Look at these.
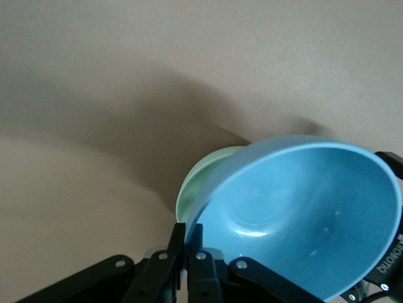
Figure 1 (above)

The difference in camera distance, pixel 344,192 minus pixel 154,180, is -12 cm.
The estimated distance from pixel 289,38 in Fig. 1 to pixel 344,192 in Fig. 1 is 16 cm.
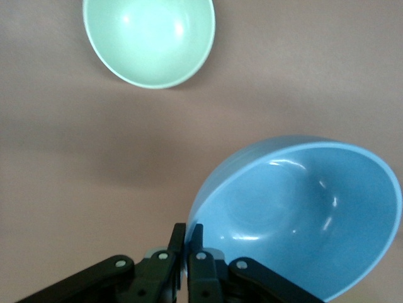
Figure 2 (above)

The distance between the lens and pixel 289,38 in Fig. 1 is 24 cm.
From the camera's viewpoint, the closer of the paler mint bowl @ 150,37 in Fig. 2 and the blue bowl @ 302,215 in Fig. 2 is the blue bowl.
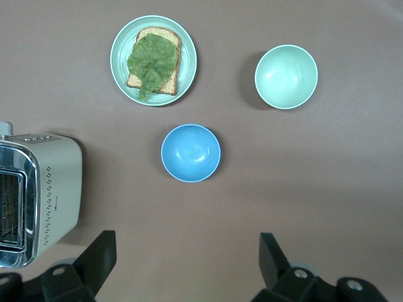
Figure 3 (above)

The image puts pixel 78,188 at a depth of 60 cm.
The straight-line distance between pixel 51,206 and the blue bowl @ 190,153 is 32 cm.
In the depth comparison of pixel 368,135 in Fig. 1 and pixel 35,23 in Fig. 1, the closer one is pixel 35,23 in Fig. 1.
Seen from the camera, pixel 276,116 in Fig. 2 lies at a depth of 37 cm.
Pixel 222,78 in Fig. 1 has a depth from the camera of 25 cm.
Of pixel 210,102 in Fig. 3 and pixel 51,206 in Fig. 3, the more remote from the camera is pixel 210,102 in Fig. 3.
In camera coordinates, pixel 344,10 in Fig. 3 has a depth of 55 cm.
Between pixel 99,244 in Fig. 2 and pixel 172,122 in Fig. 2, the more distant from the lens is pixel 99,244 in Fig. 2.
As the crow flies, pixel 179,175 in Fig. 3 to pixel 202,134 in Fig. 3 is 11 cm.
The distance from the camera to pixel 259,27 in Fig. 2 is 32 cm.
